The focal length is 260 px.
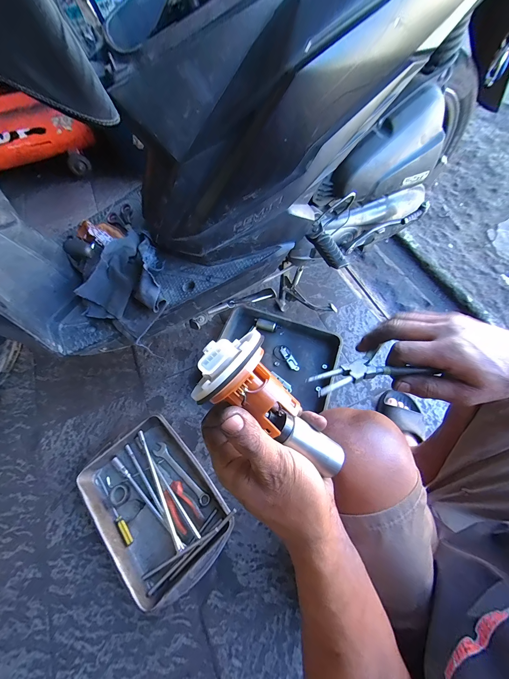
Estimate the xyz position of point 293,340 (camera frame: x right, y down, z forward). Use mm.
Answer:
(124, 2, 822)

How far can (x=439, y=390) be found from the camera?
25.2 cm

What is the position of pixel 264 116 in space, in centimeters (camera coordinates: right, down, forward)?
(1.3, -30.4, 35.4)

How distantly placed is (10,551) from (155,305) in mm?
676

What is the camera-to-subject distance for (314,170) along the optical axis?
42.6 cm

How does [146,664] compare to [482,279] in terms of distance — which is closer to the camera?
[146,664]

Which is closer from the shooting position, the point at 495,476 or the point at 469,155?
the point at 495,476

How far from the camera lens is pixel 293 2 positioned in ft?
0.97

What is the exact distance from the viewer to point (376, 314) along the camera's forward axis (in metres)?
0.87

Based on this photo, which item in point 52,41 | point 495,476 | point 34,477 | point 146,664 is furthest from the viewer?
point 34,477

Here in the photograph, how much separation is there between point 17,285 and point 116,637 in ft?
2.37

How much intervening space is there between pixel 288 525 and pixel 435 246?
1.19 m

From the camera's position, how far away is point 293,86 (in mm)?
331

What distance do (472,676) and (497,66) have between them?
970 millimetres

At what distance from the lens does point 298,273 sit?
75.7 centimetres

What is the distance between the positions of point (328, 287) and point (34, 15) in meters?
0.83

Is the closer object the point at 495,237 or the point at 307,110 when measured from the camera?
the point at 307,110

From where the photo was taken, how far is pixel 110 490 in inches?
25.65

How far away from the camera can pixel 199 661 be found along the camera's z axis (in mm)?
518

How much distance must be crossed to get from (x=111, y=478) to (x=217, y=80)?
823 millimetres

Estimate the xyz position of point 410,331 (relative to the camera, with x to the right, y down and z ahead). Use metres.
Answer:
(0.160, -0.008, 0.268)

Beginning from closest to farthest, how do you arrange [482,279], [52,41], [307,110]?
[52,41] < [307,110] < [482,279]

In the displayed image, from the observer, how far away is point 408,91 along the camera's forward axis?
1.551 ft
